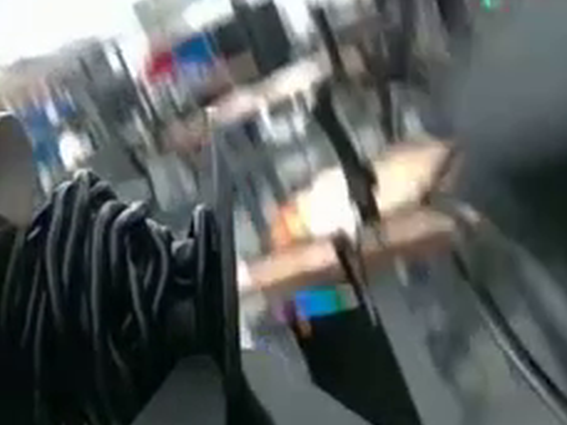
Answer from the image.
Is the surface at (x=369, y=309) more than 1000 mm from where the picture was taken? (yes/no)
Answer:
Yes.
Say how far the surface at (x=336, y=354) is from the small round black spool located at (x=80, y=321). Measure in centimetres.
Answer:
247.6 cm.
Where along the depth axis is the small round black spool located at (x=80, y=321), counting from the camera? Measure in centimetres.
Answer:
11.2 cm.
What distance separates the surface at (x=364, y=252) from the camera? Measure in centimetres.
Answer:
217.0 cm.
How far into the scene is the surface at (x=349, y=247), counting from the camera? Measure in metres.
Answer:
2.210 m.
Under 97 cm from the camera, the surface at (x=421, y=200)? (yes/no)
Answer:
No.
